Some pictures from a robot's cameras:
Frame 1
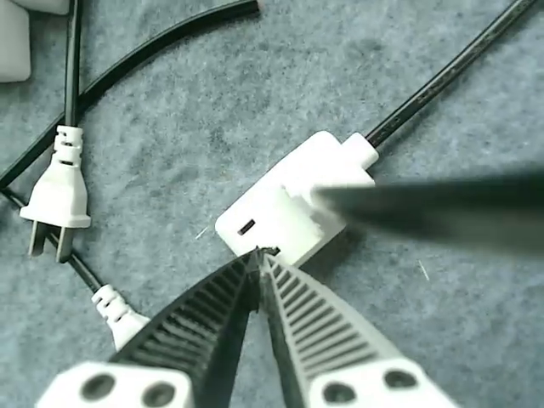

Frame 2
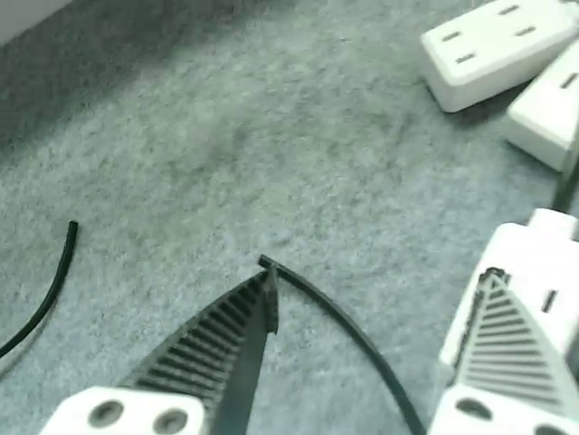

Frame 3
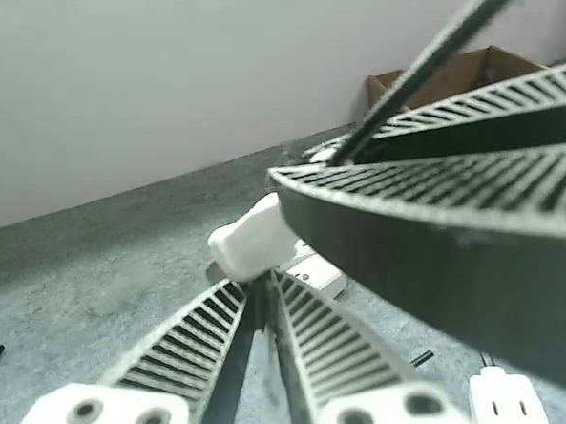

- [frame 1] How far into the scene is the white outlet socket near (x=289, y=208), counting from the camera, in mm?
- Its depth is about 124 mm.
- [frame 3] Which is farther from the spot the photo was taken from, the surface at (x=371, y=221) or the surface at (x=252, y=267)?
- The surface at (x=252, y=267) sits farther back.
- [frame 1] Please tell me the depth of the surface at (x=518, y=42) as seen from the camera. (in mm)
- Close to 124 mm.
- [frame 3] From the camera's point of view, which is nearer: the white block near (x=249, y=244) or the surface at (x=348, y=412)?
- The surface at (x=348, y=412), I think.
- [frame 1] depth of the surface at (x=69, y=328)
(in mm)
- Maybe 158 mm.
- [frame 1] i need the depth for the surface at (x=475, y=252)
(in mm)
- 126 mm or so.
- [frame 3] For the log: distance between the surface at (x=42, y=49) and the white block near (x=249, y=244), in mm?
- Best guess: 381 mm.
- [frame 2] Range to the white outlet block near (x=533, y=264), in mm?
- Around 120 mm.
